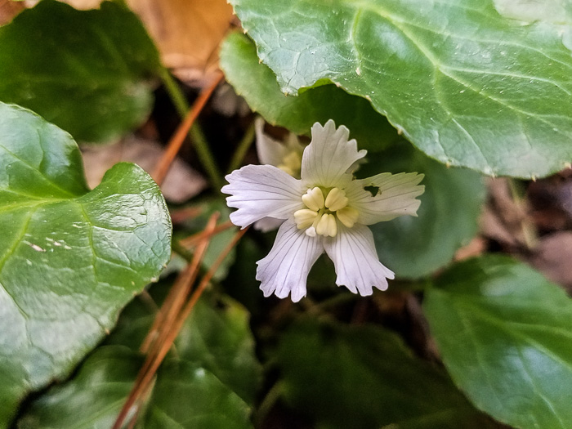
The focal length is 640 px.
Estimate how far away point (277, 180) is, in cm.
7.1
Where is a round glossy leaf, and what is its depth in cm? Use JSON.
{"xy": [301, 105], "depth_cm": 7.8}
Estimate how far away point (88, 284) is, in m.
0.07
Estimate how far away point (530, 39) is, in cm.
7.5
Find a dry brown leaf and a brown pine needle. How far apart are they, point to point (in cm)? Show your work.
Dry brown leaf: at (145, 159), depth ≈ 11.0 cm
Brown pine needle: at (179, 291), depth ≈ 9.7 cm
Offset across the image ≈ 2.2 cm
Depth offset = 11.0 − 9.7 = 1.3 cm
Distance = √(offset across the image² + depth offset²) = √(2.2² + 1.3²) = 2.6 cm
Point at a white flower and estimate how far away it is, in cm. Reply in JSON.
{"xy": [322, 213], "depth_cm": 7.5}
